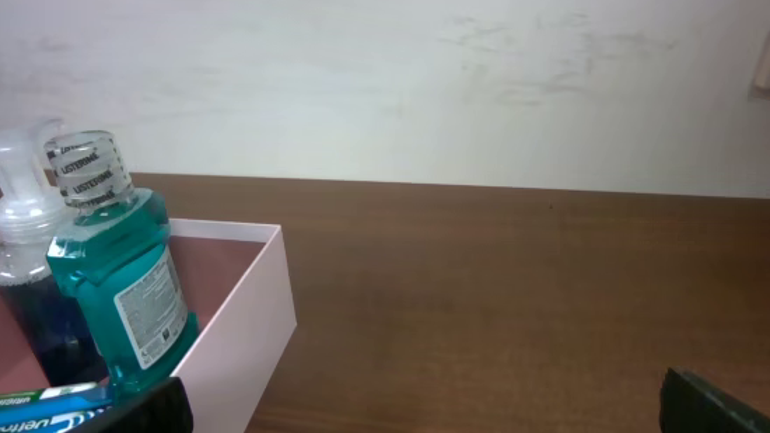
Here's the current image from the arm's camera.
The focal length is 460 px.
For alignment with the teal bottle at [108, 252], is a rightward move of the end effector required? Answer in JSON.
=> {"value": false}
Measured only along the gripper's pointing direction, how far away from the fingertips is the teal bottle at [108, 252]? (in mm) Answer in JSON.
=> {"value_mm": 141}
